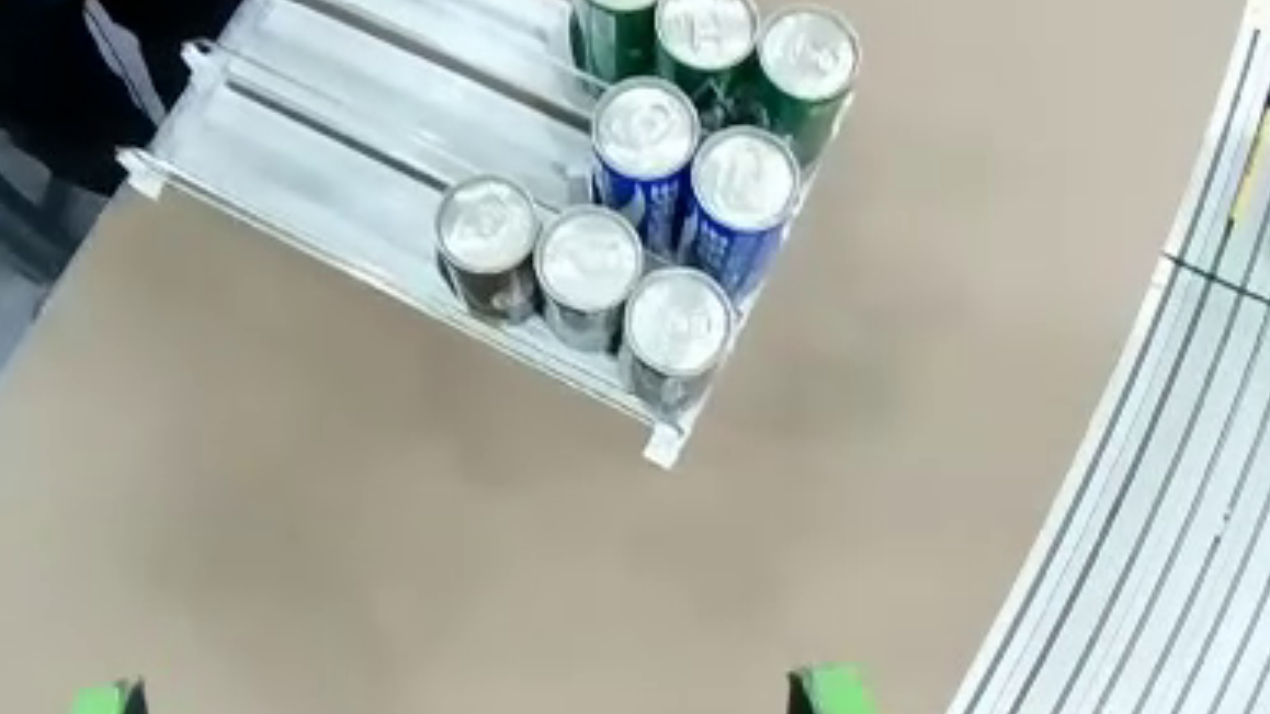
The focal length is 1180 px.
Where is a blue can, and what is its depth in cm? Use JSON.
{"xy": [748, 172], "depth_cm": 54.6}
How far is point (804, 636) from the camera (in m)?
0.634
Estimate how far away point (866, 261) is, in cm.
67.5
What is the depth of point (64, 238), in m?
1.670
